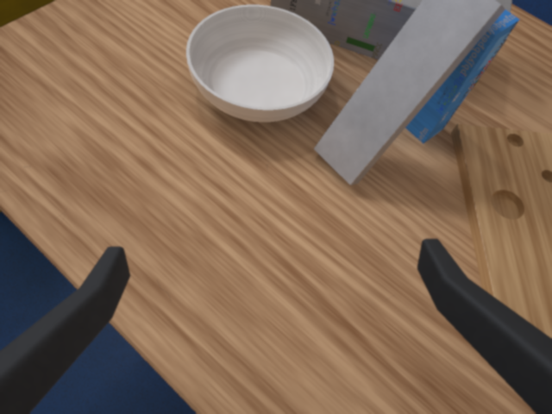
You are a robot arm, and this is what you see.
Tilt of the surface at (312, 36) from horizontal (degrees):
81 degrees
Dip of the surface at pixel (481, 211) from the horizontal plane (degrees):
1 degree
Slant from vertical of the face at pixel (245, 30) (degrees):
33 degrees
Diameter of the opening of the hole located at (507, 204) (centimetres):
3 centimetres
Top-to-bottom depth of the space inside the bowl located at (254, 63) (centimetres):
4 centimetres
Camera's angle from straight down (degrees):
30 degrees
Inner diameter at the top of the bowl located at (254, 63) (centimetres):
13 centimetres
